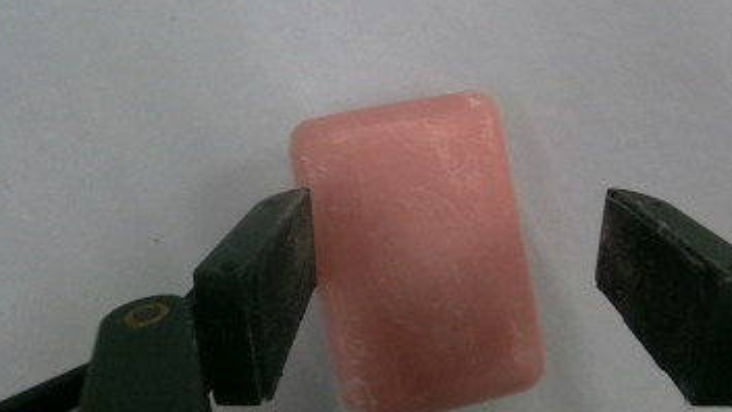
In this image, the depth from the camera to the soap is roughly 10.4 cm.
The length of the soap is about 7.3 cm.
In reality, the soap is 4.8 cm wide.
